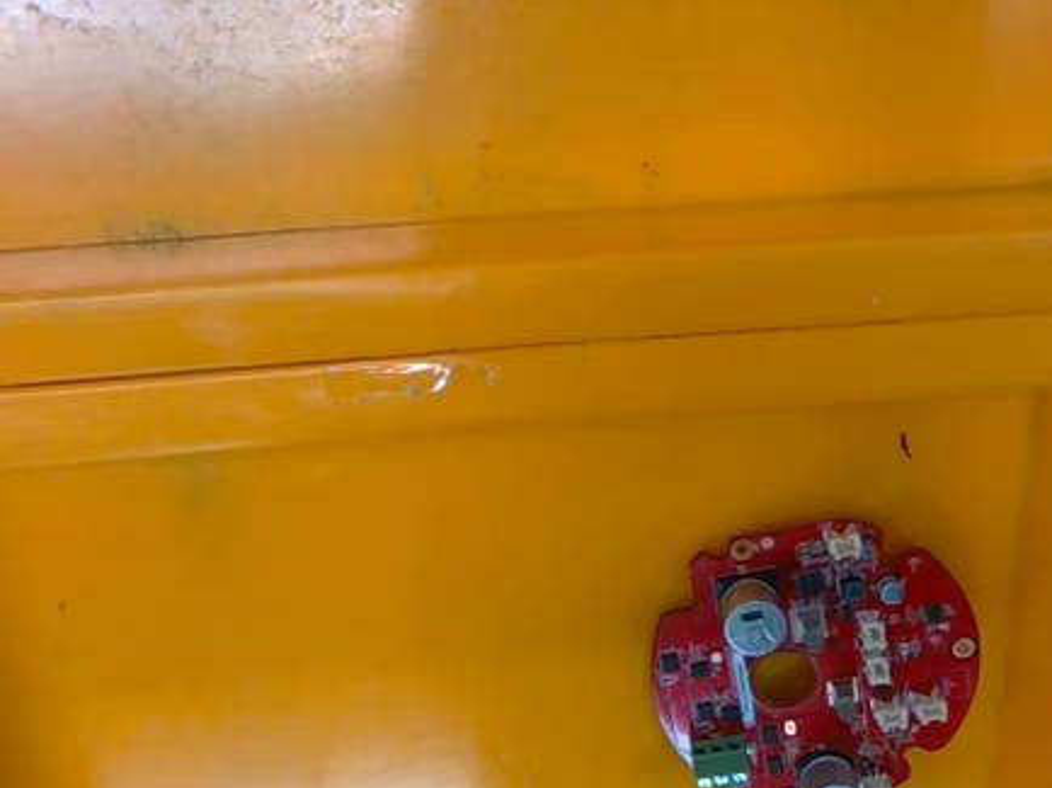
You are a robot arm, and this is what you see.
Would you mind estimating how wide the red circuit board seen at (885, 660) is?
91mm
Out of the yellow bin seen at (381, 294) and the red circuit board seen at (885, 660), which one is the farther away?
The red circuit board
